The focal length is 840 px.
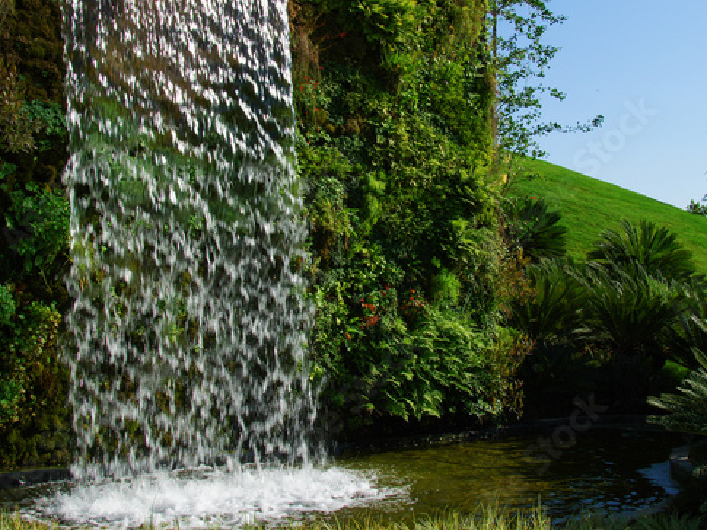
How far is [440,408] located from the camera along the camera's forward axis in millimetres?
9168

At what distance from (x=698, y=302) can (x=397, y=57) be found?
14.6 ft

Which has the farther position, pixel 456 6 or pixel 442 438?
pixel 456 6

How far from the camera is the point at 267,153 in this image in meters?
9.07

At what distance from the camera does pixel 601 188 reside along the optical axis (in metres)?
27.3

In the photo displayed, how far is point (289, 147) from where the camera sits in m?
9.14

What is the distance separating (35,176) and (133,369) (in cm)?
200

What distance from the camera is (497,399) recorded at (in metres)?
9.48

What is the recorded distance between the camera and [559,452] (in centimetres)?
841

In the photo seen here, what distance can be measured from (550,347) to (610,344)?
0.83 m

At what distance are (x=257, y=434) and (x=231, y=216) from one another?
7.27ft

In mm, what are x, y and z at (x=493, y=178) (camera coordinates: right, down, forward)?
(1816, -1126, 10731)

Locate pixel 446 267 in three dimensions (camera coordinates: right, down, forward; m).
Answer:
(1.11, 0.02, 9.89)

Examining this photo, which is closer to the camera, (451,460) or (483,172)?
(451,460)

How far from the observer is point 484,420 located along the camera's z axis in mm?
9519

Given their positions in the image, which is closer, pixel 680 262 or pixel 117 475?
pixel 117 475

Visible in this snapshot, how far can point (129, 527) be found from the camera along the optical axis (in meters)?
6.27

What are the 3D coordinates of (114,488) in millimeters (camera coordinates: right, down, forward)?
(-2038, 1911, 7474)

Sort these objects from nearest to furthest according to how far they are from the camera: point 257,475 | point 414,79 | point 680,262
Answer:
point 257,475
point 414,79
point 680,262

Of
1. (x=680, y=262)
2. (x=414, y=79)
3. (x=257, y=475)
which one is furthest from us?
(x=680, y=262)

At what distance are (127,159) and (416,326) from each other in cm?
355

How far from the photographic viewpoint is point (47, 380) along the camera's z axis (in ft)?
25.6

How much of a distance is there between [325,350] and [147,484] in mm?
2218
